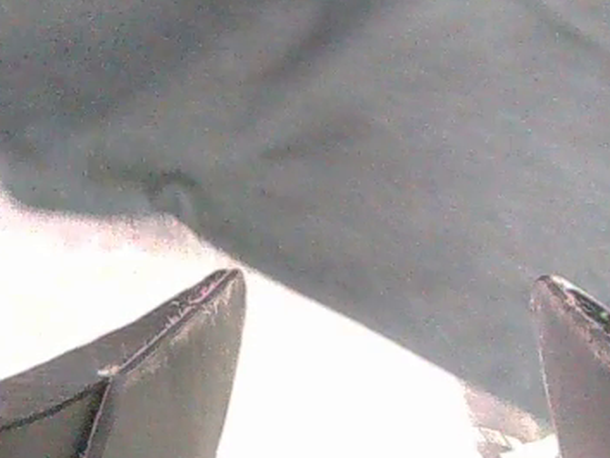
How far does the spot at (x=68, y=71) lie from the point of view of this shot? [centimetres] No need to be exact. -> Around 22 centimetres
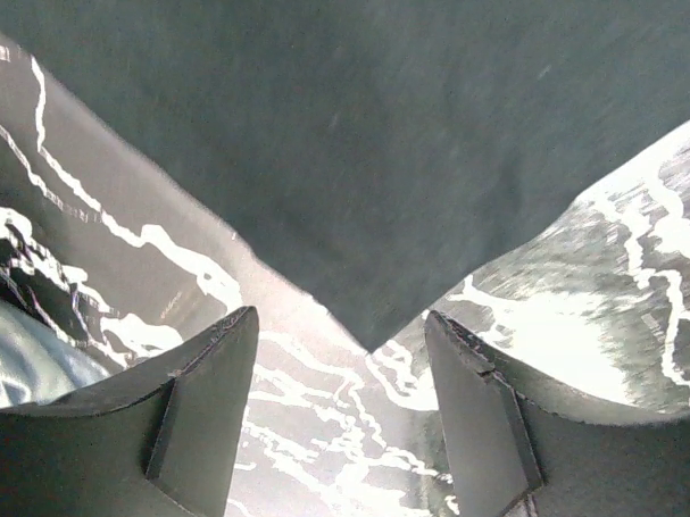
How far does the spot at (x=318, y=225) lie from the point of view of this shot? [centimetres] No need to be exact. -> Around 17 centimetres
